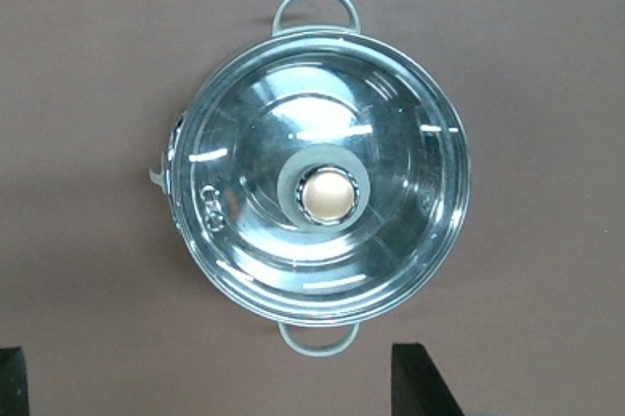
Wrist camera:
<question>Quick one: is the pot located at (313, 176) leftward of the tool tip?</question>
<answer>nope</answer>
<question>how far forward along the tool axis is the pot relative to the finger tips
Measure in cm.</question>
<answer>29.2cm more.</answer>
